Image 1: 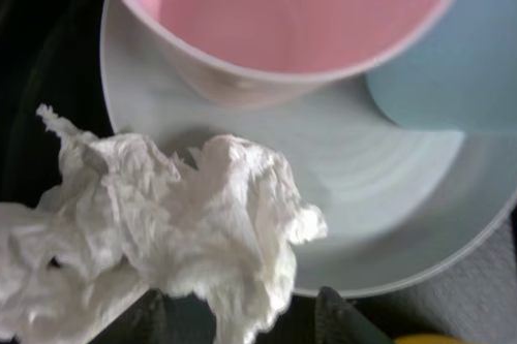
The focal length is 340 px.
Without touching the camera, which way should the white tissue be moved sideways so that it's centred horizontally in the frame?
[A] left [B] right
[B] right

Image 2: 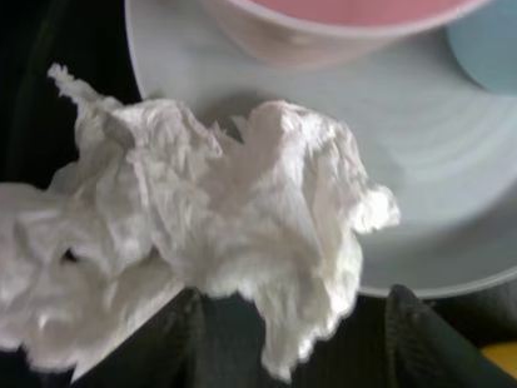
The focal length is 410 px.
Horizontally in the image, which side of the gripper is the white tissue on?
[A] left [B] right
[A] left

